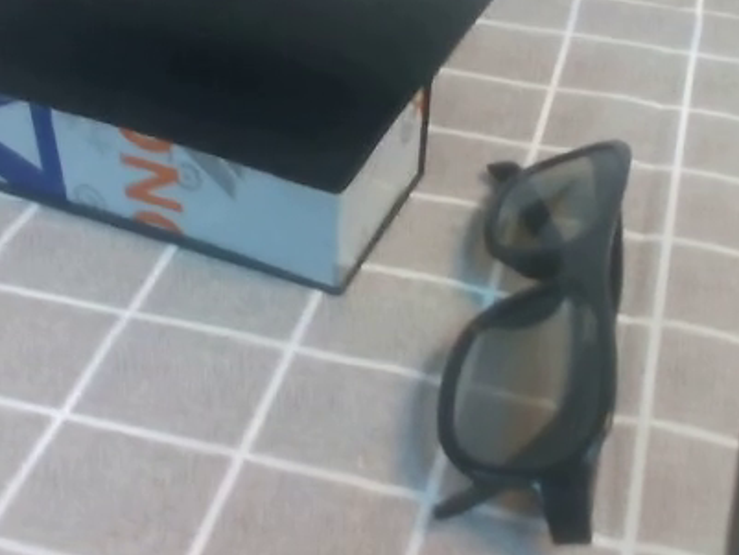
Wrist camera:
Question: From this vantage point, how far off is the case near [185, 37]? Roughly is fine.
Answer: I'd say 37 centimeters.

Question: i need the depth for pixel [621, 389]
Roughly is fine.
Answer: It's roughly 30 centimeters from the lens.

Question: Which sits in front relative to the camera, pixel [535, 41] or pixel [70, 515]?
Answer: Looks like pixel [70, 515].

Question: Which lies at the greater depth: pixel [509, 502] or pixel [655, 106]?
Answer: Pixel [655, 106] lies farther out.

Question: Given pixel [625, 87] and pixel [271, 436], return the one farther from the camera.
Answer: Pixel [625, 87] lies farther out.

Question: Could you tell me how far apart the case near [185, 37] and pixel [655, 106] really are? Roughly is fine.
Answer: Roughly 17 centimeters.

